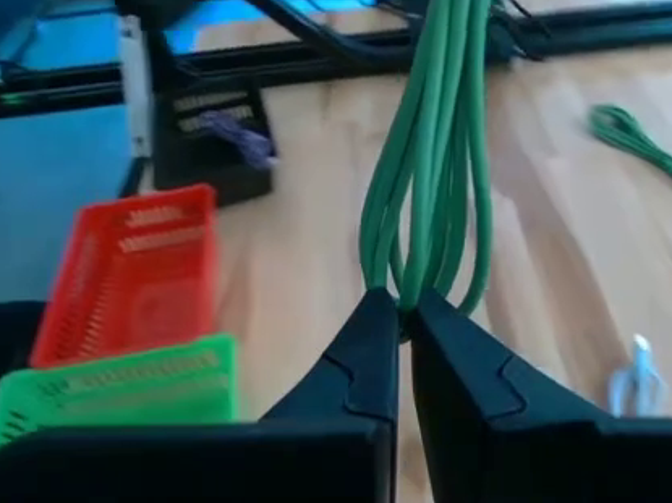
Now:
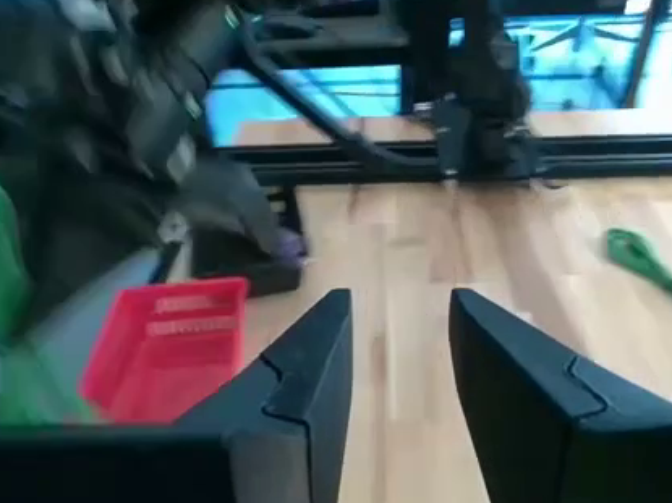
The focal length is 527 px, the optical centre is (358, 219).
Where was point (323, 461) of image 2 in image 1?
on the gripper
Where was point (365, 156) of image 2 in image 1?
[334, 50]
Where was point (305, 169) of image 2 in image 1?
[273, 69]
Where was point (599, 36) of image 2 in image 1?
out of view
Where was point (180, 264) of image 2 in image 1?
[147, 176]
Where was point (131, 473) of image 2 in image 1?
on the gripper
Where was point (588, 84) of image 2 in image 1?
out of view
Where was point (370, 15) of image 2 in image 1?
out of view
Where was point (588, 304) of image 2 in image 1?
[572, 185]
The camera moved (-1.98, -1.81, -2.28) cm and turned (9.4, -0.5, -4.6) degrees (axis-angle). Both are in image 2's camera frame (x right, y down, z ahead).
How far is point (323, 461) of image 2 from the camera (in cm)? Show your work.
Match in image 1: it moves with the camera, so can't triangulate
Depth by eye ≈ 7.0 cm
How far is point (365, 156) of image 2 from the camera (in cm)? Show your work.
Match in image 1: (334, 50)
Lens distortion: small
Without the rotation = (334, 50) rotated by (-9.4, 0.5, 4.6) degrees = (349, 140)
Parallax in x = 349 − 365 = -16 px
Pixels from centre = 349 − 358 = -9 px
Depth = (focal length × move right − pixels from centre × move ahead) ÷ parallax = (527 × (-1.98) − (-9) × (-2.28)) ÷ (-16) = (-1043.46 − 20.52) ÷ (-16) = -1063.98 ÷ (-16) = 66.5 cm
